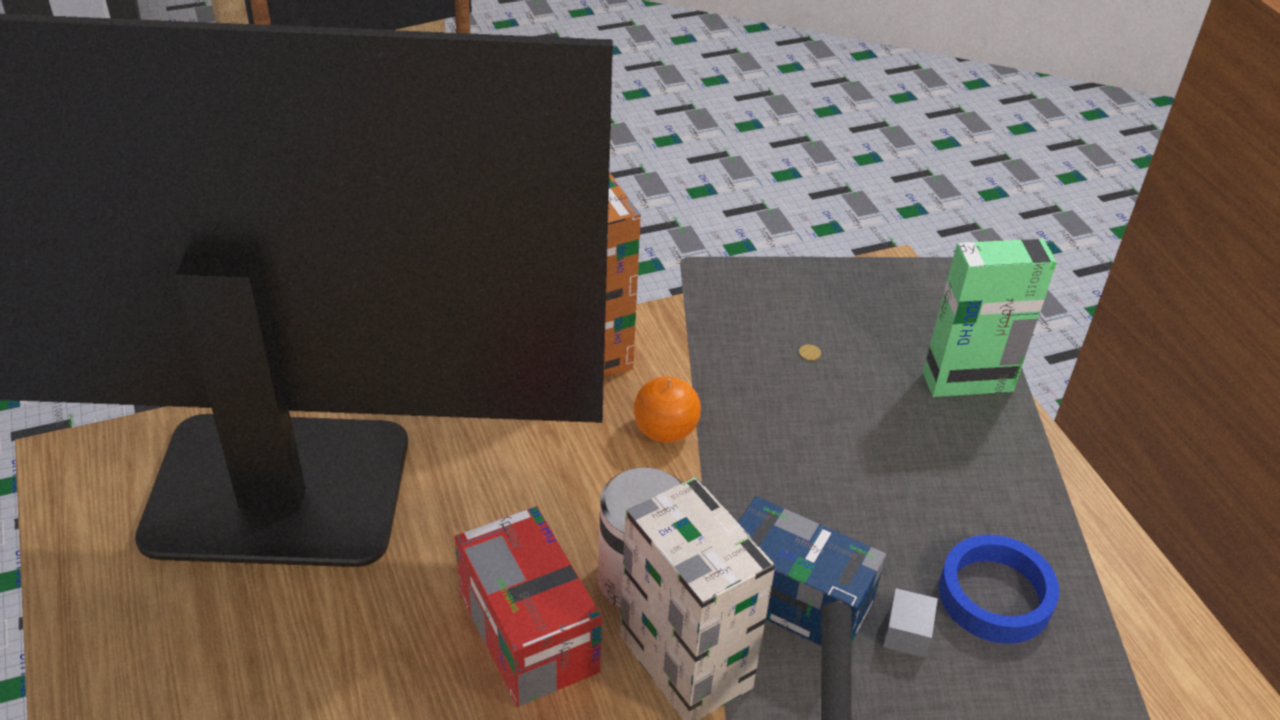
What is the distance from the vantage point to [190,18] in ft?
11.84

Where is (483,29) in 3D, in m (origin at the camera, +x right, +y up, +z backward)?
(-0.436, 0.921, -3.627)

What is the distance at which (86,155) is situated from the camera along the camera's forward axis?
931 millimetres

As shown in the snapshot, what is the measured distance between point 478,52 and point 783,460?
21.07 inches

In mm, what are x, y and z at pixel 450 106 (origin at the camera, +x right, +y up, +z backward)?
(-131, 175, -898)

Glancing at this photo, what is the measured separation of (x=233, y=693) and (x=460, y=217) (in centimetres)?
42.3

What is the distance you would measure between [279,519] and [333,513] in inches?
1.84

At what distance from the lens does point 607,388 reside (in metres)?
1.30

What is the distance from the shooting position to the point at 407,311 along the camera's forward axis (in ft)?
3.38

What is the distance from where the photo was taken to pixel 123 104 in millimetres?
901

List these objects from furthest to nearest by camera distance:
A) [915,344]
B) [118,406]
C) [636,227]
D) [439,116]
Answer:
[118,406] → [915,344] → [636,227] → [439,116]

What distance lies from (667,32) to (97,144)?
9.424 ft

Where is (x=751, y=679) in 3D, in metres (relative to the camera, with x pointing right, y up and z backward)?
(0.089, -0.256, -1.043)

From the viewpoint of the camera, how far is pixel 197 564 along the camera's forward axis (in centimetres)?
112.4

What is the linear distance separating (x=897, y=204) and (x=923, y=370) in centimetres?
184.9

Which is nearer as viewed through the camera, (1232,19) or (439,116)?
(439,116)

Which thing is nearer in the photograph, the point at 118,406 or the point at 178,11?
the point at 118,406

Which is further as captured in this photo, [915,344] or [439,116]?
[915,344]

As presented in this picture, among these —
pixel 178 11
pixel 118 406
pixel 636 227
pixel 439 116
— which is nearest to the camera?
pixel 439 116

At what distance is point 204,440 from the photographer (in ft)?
3.98

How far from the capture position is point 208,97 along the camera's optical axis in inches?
35.27

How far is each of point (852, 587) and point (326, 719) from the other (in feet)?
1.41

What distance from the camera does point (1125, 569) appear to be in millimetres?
1159
